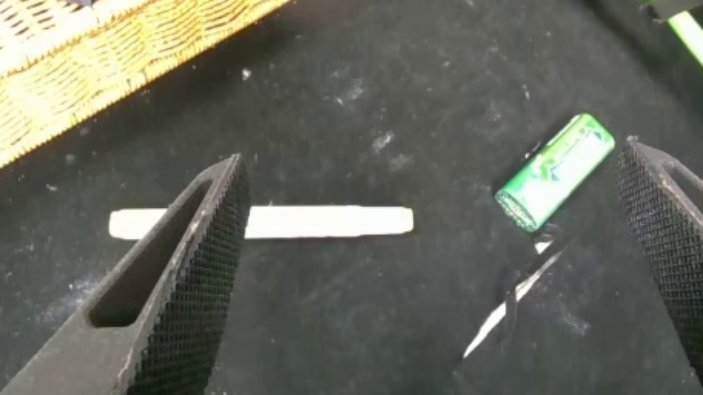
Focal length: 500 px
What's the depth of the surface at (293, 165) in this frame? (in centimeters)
The depth is 28.5 cm.
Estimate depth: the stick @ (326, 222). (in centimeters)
Approximately 26.7 cm.
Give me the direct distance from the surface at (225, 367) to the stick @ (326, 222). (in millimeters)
About 86 mm apart.
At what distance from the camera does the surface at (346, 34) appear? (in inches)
12.3 in, roughly.
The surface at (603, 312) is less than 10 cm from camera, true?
No
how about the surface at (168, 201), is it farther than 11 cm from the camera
Yes
